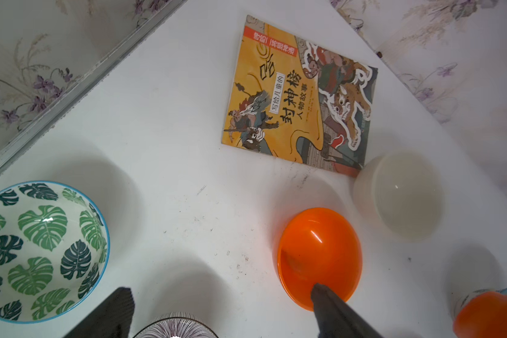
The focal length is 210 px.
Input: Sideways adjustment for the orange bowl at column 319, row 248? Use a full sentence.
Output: Lining my fingers up with the orange bowl at column 319, row 248 takes a sideways move of 129 millimeters right.
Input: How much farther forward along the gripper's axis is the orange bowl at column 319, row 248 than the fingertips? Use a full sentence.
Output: The forward offset of the orange bowl at column 319, row 248 from the gripper's fingertips along the tool axis is 145 millimeters.
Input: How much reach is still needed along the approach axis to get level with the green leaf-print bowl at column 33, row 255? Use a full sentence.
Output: Looking down the gripper's axis, the fingertips are behind the green leaf-print bowl at column 33, row 255 by 104 millimeters.
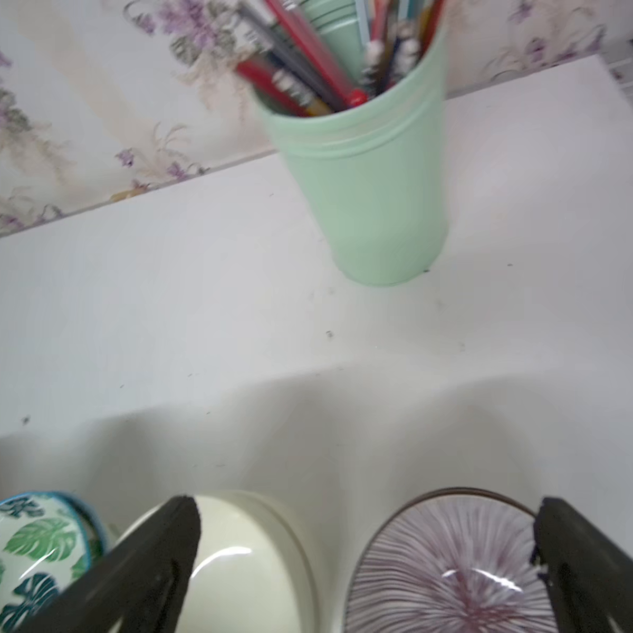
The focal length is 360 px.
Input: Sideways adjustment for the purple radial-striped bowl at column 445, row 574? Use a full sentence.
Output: Lining my fingers up with the purple radial-striped bowl at column 445, row 574 takes a sideways move of 46 millimeters right.
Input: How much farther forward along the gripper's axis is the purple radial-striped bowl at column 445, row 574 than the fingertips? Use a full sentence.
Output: The forward offset of the purple radial-striped bowl at column 445, row 574 from the gripper's fingertips along the tool axis is 52 millimeters.
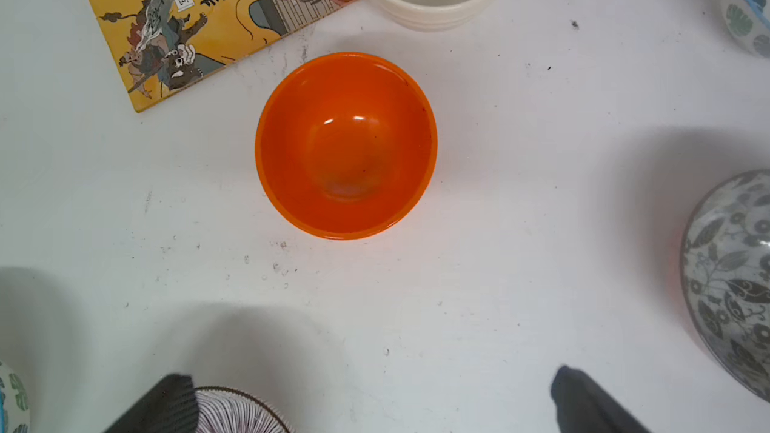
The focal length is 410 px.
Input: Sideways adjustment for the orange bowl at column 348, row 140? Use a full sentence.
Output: Lining my fingers up with the orange bowl at column 348, row 140 takes a sideways move of 19 millimeters left.
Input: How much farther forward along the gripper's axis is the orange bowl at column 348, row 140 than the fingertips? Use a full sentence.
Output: The forward offset of the orange bowl at column 348, row 140 from the gripper's fingertips along the tool axis is 193 millimeters.
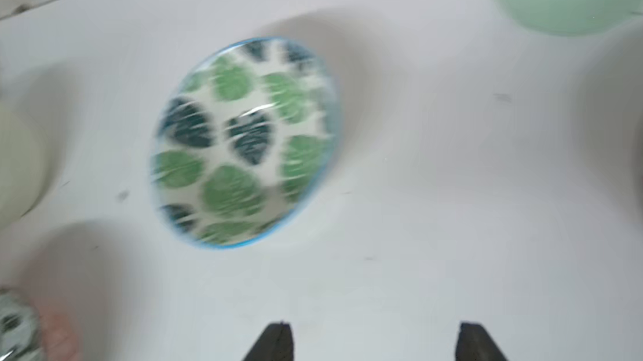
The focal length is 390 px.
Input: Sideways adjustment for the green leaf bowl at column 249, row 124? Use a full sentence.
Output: Lining my fingers up with the green leaf bowl at column 249, row 124 takes a sideways move of 87 millimeters left.
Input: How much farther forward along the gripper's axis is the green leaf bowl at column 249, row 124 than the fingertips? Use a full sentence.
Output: The forward offset of the green leaf bowl at column 249, row 124 from the gripper's fingertips along the tool axis is 190 millimeters.
